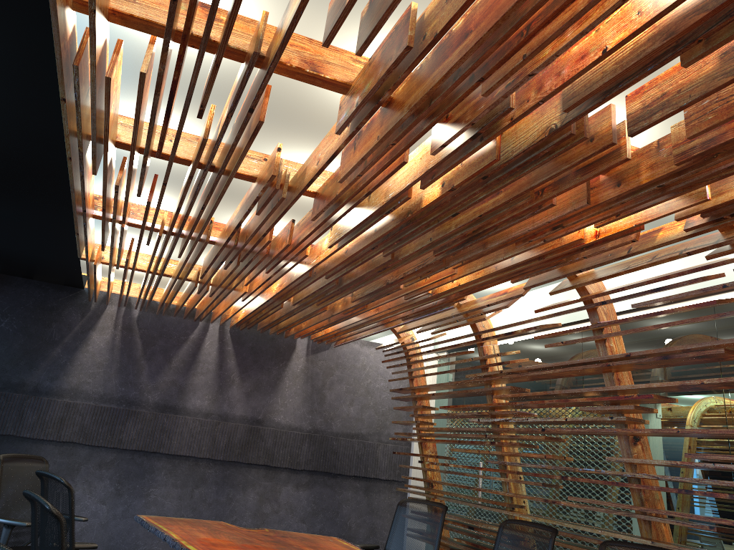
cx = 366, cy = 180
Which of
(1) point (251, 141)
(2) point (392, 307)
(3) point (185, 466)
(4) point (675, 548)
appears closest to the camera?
(1) point (251, 141)

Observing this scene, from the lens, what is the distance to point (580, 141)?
2.81 m

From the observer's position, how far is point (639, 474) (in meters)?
4.14

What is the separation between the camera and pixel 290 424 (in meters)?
8.39

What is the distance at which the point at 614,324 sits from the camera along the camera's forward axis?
434 centimetres

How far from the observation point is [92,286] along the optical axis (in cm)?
744

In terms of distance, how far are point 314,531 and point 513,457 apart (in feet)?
11.7

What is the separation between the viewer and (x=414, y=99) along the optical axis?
2700 millimetres

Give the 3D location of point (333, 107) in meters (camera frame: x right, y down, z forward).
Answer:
(-0.22, -0.47, 4.08)

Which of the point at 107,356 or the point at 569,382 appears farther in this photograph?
the point at 107,356

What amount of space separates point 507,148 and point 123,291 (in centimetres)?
606

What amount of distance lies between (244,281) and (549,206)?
391 cm

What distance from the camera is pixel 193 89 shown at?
2774mm

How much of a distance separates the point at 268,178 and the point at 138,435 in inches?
219

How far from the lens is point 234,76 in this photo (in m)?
3.88

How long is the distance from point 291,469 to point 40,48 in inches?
273

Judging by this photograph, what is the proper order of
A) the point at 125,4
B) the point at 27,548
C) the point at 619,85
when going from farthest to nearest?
1. the point at 27,548
2. the point at 125,4
3. the point at 619,85

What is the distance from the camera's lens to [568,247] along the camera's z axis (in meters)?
4.13

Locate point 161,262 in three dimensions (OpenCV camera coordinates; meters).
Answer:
(-2.25, 0.89, 6.87)

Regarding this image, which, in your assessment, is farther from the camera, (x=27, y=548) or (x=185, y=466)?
(x=185, y=466)

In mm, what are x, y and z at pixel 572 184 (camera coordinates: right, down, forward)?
(1056, 19, 3234)

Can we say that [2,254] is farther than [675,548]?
Yes

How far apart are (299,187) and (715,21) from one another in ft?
7.87
